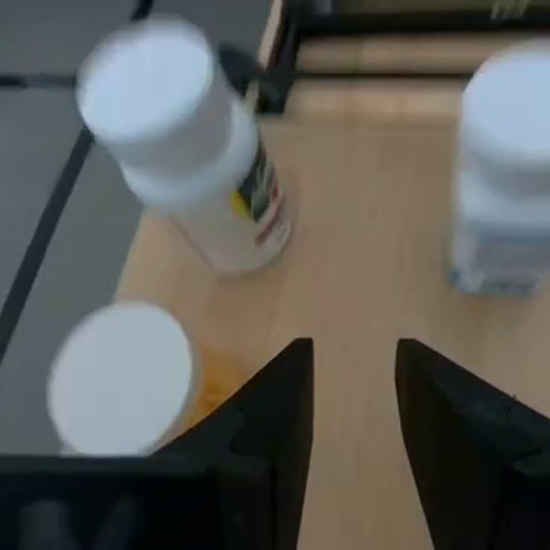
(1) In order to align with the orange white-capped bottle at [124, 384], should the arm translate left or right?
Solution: left
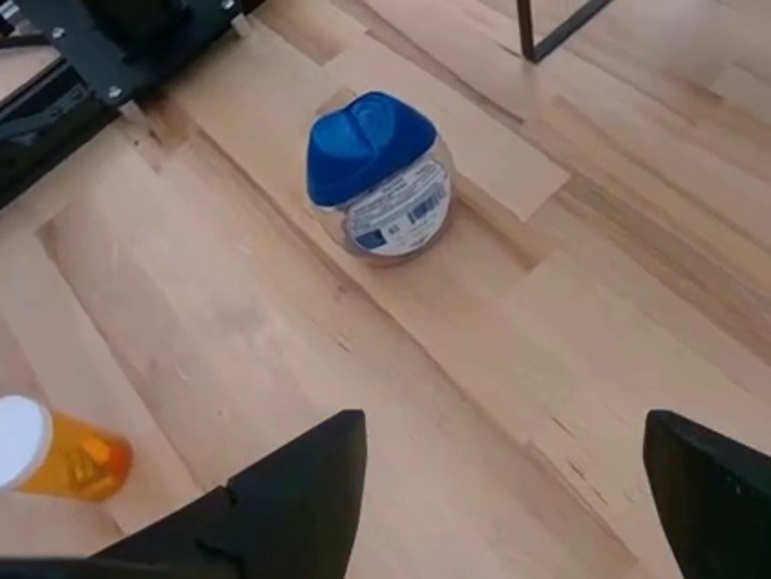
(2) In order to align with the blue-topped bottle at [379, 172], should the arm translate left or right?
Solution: left
